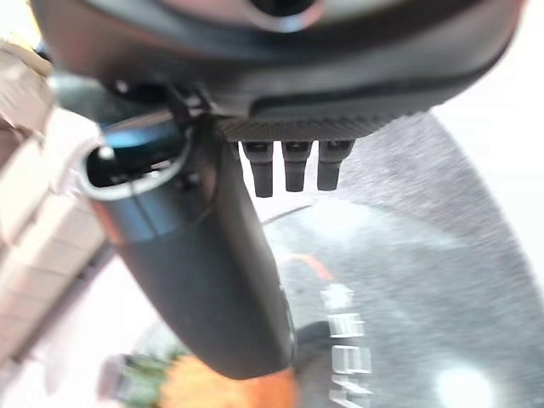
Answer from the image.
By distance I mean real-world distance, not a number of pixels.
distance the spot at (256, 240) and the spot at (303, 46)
42 millimetres.
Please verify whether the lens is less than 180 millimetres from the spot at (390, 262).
No.
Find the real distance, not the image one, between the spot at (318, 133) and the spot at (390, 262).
221 millimetres.
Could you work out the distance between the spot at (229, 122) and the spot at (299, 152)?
72 millimetres.
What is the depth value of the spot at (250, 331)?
69 millimetres.
